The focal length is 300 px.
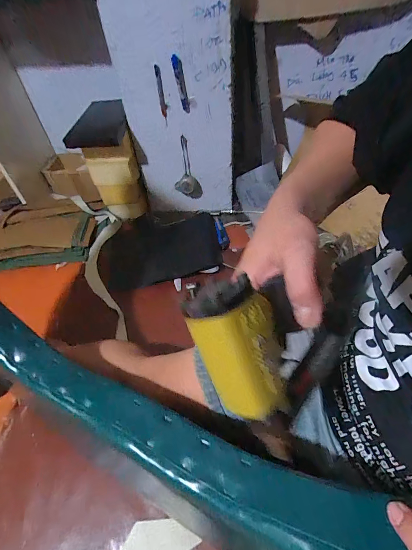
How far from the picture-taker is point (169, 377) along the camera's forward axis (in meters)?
0.488

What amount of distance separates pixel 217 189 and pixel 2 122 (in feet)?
3.056

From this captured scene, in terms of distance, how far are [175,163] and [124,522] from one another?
0.962 meters

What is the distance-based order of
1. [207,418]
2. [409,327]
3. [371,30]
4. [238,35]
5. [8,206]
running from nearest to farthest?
[409,327]
[207,418]
[238,35]
[371,30]
[8,206]

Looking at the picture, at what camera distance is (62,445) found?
66.8 centimetres

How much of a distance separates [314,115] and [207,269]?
621mm

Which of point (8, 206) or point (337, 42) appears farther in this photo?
point (8, 206)

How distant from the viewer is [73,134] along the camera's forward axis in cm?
85.0

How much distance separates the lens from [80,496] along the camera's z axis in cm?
60.7

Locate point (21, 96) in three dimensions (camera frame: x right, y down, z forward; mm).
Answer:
(-661, -640, 1073)

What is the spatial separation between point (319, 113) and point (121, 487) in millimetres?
1170

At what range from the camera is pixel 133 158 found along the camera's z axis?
971mm

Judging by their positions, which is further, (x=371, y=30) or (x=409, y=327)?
(x=371, y=30)

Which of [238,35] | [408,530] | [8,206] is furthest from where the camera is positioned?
[8,206]

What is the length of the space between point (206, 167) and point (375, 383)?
872 mm

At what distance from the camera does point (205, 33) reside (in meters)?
0.685

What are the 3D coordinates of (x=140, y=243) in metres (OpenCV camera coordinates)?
(-0.236, -0.113, 1.074)

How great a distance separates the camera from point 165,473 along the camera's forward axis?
331 millimetres

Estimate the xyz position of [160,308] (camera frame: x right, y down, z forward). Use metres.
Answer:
(-0.154, 0.113, 1.022)

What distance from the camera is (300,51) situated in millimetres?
849

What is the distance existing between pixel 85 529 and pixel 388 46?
4.579ft

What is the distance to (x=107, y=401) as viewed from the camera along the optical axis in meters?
0.400

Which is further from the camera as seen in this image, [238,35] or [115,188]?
[115,188]
